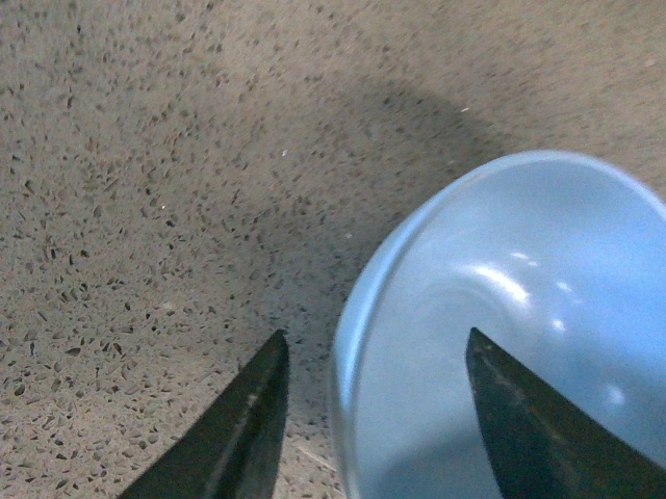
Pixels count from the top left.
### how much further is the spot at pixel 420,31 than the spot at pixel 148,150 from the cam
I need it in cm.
4.1cm

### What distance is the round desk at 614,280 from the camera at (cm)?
I don't see a round desk.

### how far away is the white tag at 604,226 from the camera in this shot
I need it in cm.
I don't see the white tag anywhere in the frame.

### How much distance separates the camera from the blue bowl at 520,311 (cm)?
16.6cm

